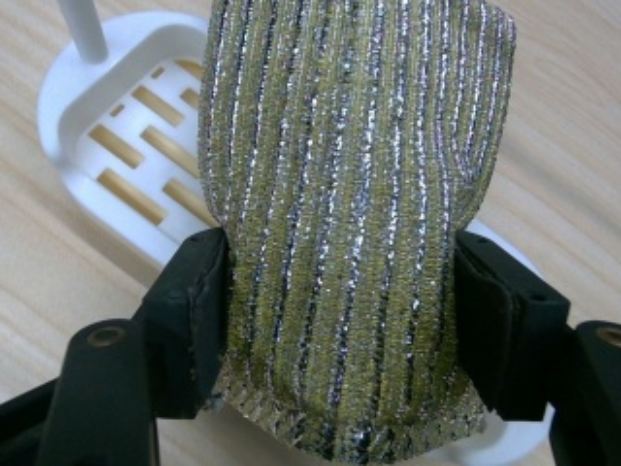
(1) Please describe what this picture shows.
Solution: A black gripper holds a glittery gold-and-silver striped item above a white slotted holder on a light wooden surface.
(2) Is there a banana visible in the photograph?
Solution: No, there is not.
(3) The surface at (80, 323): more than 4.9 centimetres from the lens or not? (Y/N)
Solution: Y.
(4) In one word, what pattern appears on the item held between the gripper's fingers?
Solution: Stripes
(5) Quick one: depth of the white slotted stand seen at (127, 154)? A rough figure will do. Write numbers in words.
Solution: Twelve centimetres.
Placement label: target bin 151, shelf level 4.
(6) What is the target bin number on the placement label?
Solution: The target bin number is 151.
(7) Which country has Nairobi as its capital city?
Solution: Kenya
